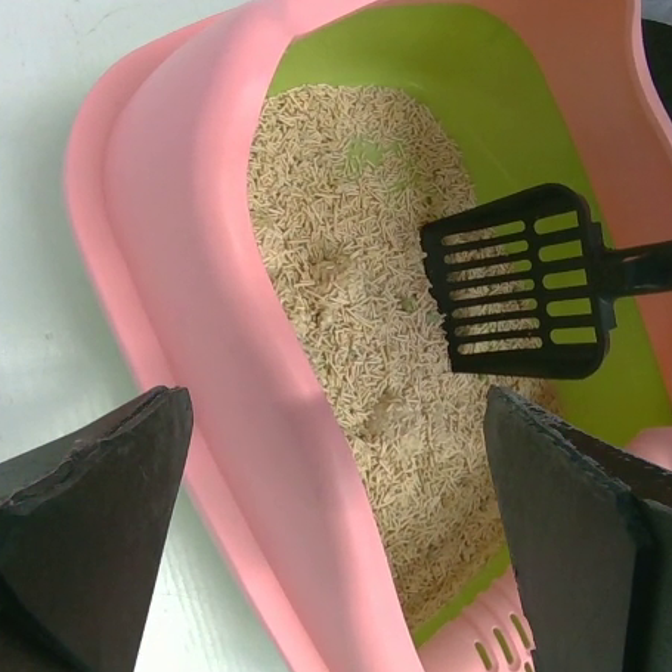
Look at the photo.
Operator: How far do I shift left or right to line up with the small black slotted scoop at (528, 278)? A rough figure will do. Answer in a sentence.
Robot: The left-right offset of the small black slotted scoop at (528, 278) with respect to the end effector is 10 centimeters right.
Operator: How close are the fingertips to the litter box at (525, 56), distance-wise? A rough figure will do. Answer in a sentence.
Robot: Measured at the fingertips, my distance to the litter box at (525, 56) is 25 centimeters.
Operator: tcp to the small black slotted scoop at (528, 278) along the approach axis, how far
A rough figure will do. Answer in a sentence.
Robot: The approach-axis offset between the TCP and the small black slotted scoop at (528, 278) is 14 centimeters.
